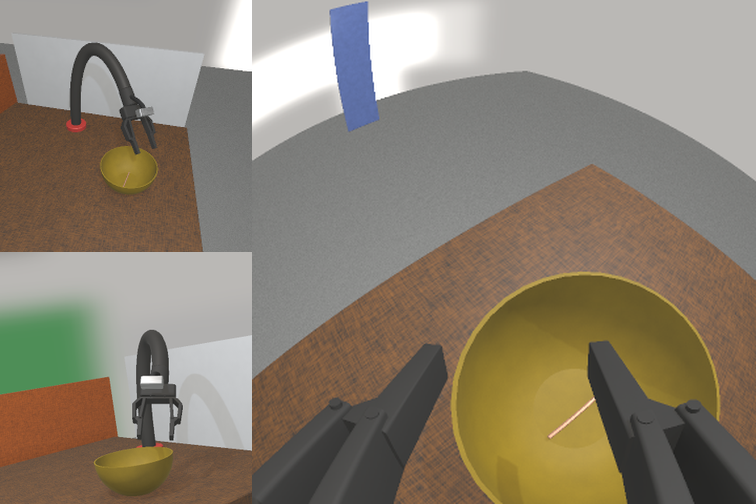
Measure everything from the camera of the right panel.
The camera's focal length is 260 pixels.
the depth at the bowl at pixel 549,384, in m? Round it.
I'd estimate 0.20 metres.
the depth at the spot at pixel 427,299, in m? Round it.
I'd estimate 0.26 metres.
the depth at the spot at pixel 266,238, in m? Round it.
I'd estimate 1.44 metres.
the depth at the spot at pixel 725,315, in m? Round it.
I'd estimate 0.24 metres.
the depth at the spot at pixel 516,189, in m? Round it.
I'd estimate 1.78 metres.
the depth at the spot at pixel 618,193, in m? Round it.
I'd estimate 0.39 metres.
